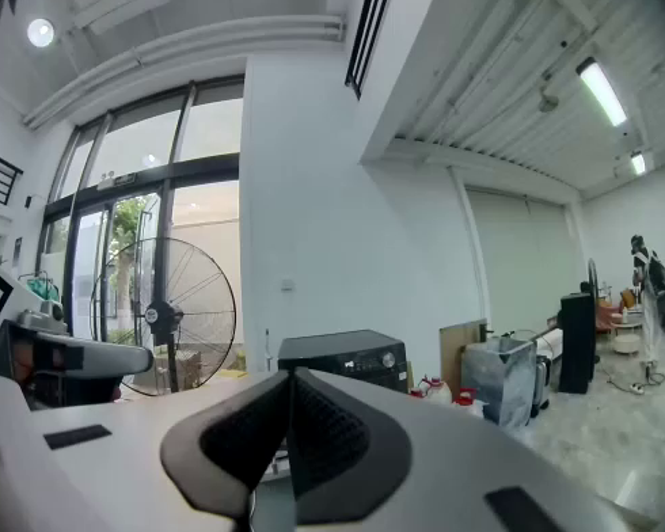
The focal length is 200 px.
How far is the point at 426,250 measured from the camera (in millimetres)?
1961

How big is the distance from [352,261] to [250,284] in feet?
2.880

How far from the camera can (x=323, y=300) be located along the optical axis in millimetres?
1669

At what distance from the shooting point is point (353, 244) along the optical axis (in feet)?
5.948

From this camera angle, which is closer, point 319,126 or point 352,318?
point 352,318

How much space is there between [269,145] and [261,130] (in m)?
0.242

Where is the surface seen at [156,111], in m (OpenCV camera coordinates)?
(-2.602, -2.475, 2.051)

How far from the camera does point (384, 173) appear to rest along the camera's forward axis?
80.30 inches

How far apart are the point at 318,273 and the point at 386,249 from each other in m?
0.662

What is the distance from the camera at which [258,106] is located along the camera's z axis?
6.365 feet

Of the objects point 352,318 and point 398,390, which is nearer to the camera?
point 398,390

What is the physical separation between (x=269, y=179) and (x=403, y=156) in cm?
142.3

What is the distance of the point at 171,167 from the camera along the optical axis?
1832 mm

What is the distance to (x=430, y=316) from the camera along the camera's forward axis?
184.3 centimetres

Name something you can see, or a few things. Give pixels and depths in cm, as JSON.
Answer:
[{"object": "dial", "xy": [388, 358], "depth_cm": 89.6}]

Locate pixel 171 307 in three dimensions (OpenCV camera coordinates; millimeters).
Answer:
(-796, 207, 826)

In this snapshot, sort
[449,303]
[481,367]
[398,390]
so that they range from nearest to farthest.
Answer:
[398,390] → [481,367] → [449,303]

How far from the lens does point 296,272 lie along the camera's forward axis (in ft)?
5.471
